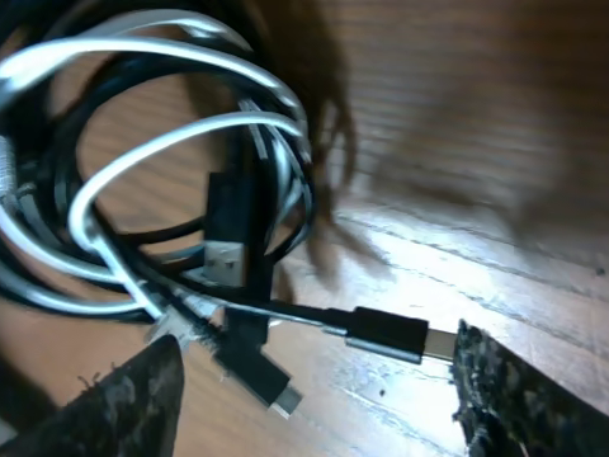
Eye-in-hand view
Seen from the camera, the surface at 515,95 lies at a depth of 10 cm.
From the viewpoint of this photo, the black plug near 386,335 is 10 cm away.
Relative to the camera, the smaller plug near 274,385 sits at a depth of 11 cm.
The distance of the smaller plug near 274,385 from the black plug near 386,335 is about 3 cm.
